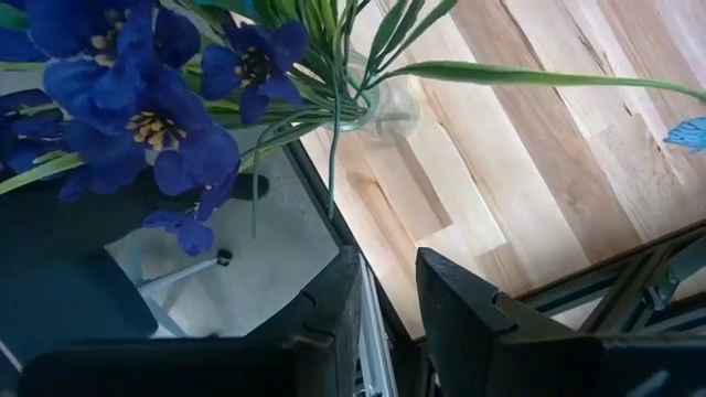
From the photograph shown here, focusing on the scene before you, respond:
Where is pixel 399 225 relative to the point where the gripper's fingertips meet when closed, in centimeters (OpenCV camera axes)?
(2.9, 0.9, 24.7)

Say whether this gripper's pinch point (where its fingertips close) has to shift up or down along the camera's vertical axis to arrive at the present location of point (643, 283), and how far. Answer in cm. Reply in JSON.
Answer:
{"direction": "down", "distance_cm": 4.6}

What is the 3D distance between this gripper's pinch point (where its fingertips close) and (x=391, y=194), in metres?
0.247

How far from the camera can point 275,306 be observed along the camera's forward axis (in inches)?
54.47

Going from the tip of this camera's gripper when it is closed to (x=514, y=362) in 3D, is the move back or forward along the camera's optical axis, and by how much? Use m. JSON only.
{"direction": "back", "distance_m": 0.057}

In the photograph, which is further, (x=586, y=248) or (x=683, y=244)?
(x=586, y=248)

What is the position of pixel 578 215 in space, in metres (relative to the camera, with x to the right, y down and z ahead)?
(0.194, 0.016, 0.314)

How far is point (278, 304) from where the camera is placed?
137.8 cm

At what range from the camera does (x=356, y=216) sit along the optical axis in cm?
36.6

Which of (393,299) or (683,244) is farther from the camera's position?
(393,299)

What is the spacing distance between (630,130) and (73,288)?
1.200 m

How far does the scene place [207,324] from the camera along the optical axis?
4.856 ft

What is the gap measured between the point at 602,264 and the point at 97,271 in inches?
45.01

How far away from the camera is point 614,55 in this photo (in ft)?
0.948

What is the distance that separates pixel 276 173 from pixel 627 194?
1151 mm

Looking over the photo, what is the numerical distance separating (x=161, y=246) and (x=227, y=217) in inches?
12.22

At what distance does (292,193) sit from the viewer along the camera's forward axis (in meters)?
1.308

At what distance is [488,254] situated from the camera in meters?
0.339

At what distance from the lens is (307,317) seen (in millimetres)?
63

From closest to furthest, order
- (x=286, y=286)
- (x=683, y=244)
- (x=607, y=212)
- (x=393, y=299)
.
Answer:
(x=683, y=244), (x=607, y=212), (x=393, y=299), (x=286, y=286)

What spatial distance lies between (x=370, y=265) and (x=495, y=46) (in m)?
0.238

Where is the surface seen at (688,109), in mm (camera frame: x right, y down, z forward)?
(263, -71, 282)

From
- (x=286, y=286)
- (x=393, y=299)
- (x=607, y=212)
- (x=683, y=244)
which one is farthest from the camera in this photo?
(x=286, y=286)

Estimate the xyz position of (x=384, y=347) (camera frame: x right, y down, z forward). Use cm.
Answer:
(2.1, 13.3, 31.4)

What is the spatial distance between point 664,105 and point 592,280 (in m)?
0.155

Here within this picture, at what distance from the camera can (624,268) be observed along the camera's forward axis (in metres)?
0.294
